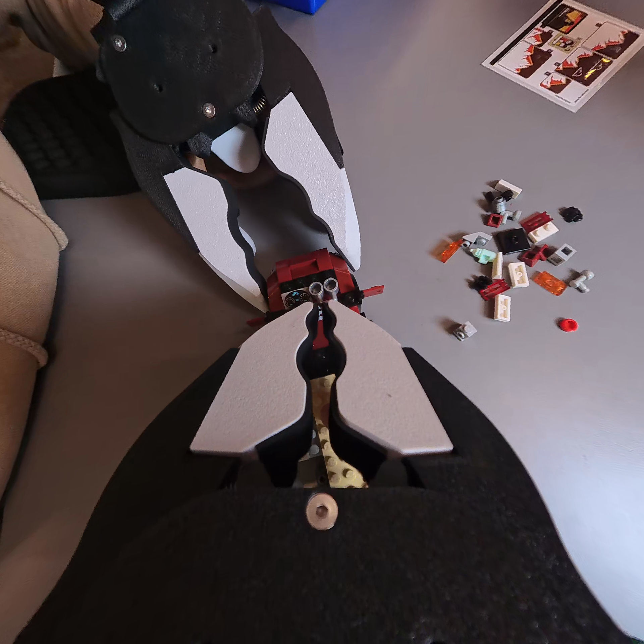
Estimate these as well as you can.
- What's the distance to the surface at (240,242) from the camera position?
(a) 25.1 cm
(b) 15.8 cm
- b
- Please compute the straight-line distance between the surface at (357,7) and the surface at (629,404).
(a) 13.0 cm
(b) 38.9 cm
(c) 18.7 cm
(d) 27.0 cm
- b
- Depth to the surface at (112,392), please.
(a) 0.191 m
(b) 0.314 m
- a
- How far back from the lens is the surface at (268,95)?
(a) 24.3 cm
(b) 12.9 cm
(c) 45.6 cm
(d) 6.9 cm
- b
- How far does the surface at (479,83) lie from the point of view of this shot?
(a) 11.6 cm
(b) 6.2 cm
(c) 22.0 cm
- c
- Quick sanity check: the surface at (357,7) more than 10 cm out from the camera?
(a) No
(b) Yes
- b
